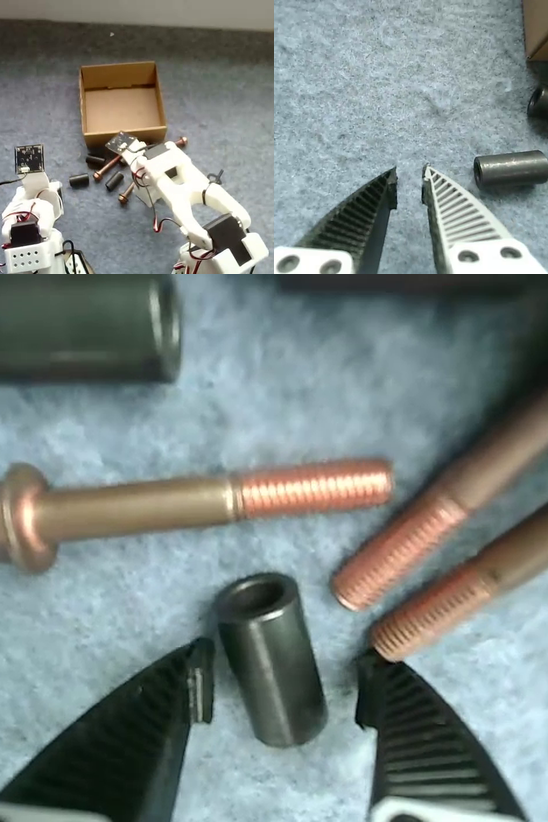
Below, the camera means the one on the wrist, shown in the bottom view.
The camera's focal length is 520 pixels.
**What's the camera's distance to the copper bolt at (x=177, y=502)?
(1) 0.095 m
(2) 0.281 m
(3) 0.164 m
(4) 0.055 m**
1

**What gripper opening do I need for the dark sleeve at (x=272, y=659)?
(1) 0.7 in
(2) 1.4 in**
1

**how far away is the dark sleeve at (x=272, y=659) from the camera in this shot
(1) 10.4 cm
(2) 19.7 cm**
1

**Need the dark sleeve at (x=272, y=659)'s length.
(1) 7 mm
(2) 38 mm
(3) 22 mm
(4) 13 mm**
2

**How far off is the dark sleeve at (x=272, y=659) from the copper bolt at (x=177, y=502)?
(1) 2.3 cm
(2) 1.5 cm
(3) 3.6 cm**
3

